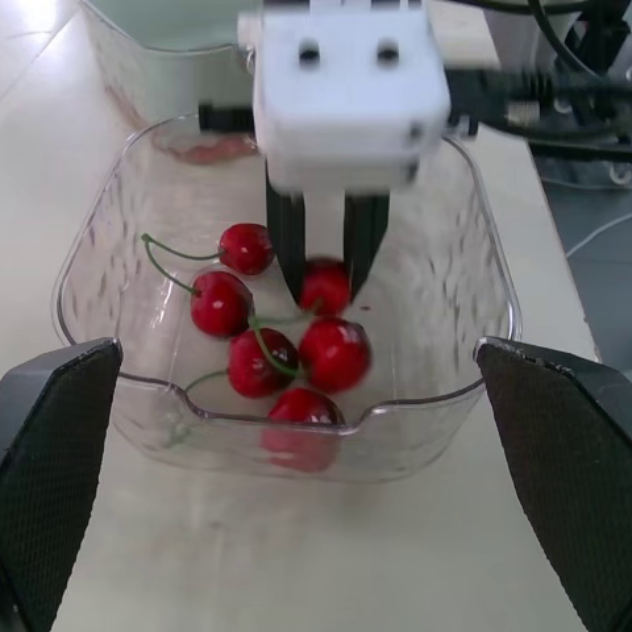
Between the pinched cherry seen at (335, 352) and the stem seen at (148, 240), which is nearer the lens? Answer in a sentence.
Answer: Between the stem seen at (148, 240) and the pinched cherry seen at (335, 352), the lens is nearest to the pinched cherry.
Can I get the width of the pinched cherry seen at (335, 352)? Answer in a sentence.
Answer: The estimated width of the pinched cherry seen at (335, 352) is 3 cm.
